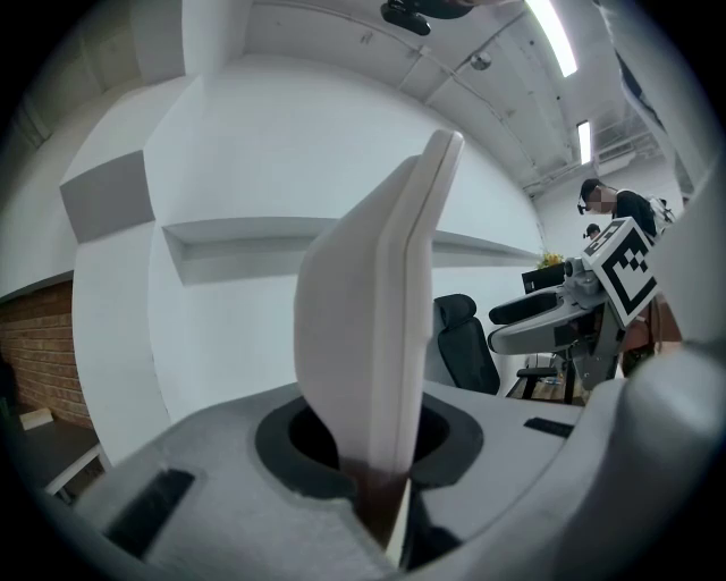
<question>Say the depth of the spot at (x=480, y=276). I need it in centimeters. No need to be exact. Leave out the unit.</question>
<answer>118</answer>
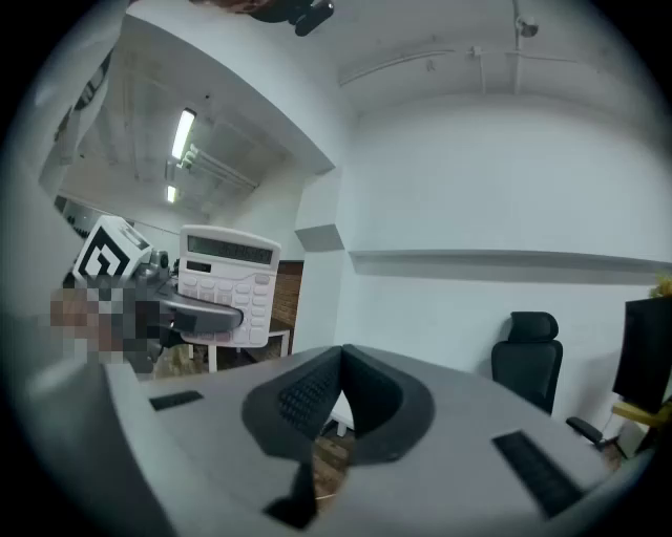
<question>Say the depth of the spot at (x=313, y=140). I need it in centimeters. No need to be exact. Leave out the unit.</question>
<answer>95</answer>
